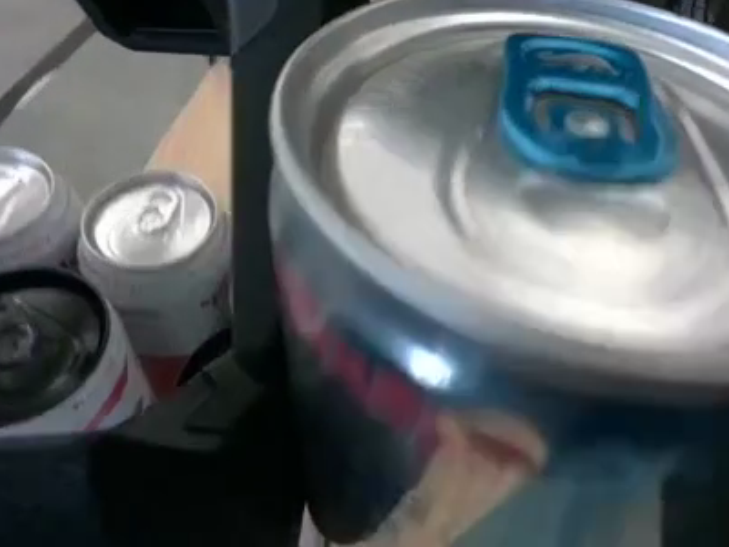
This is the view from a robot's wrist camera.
**In a mirrored, selfie-style preview of this shot, which way from the slim can at pixel 17,363 is the silver-topped can at pixel 616,294: left or right?**
left

**For an observer opposite the camera and looking at it, does the silver-topped can at pixel 616,294 appear to the left of the slim can at pixel 17,363?**
yes

**If the slim can at pixel 17,363 and the silver-topped can at pixel 616,294 swapped places, would the slim can at pixel 17,363 end up farther from the camera than it is now?**
no

**If a portrait-mode effect kept the foreground crisp and blurred the background, which of the slim can at pixel 17,363 or the silver-topped can at pixel 616,294 would end up blurrier?**
the slim can

